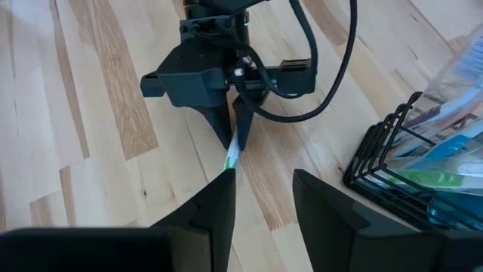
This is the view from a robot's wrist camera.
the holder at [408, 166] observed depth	186 millimetres
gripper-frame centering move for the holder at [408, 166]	117 millimetres right; 31 millimetres down
